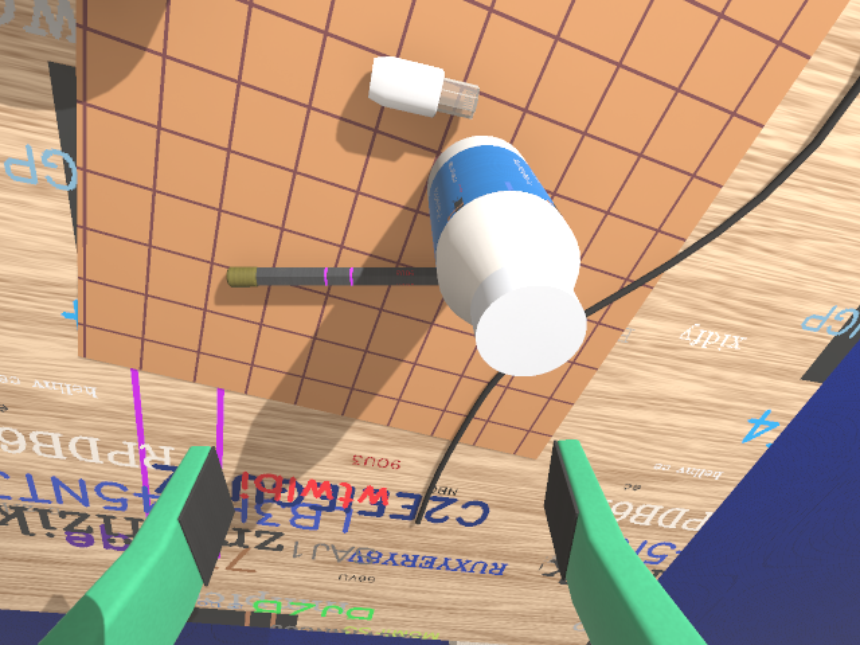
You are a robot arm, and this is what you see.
Question: What would it take, sideways and vertically, for the arm to point at the plug? [cm]
Answer: 0.8 to the right, 6.8 up

Question: What lateral offset separates the pencil from the gripper's fingertips? [cm]
Answer: 3.6 to the left

Question: If the jaws kept going straight ahead, would they pass within 2 cm of the bottle? Reply YES or NO.
Answer: NO

Question: Gripper pointing at point (375, 288) with under 2 cm of offset from its axis? Reply YES or NO.
Answer: NO

Question: Is the separation between point (789, 49) and the tool tip below 45 cm? Reply YES or NO.
Answer: YES

Question: What is the depth value of the plug? [cm]
Answer: 19.7

Question: you're the gripper. is point (149, 343) less than 40 cm from your fingertips? Reply YES or NO.
Answer: YES

Question: Please report the distance between the lens and the pencil. [cm]
Answer: 24.6

